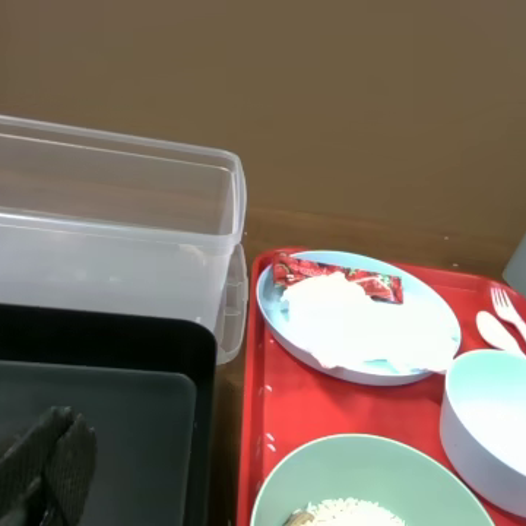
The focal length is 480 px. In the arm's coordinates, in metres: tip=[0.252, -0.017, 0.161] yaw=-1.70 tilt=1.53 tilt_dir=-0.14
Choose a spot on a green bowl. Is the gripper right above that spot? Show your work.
Green bowl: at (363, 490)
Going straight down, the gripper lands: below the image
Gap right in the image ≈ 0.057 m
Gap up in the image ≈ 0.100 m
Image right, in the arm's axes = (cos(yaw), sin(yaw)) = (cos(-1.70), sin(-1.70)) = (-0.129, -0.992)
Image up, in the arm's axes = (-sin(yaw), cos(yaw)) = (0.992, -0.129)
Move = gap right · image right + gap up · image up = 0.057 · (-0.129, -0.992) + 0.100 · (0.992, -0.129) = (0.092, -0.069) m
Target = tip + move = (0.252, -0.017) + (0.092, -0.069) = (0.344, -0.086) m
Distance to move = √(0.092² + (-0.069)²) = 0.115 m
Lined up (within 0.02 m)? 0.115 ≥ 0.02, so no
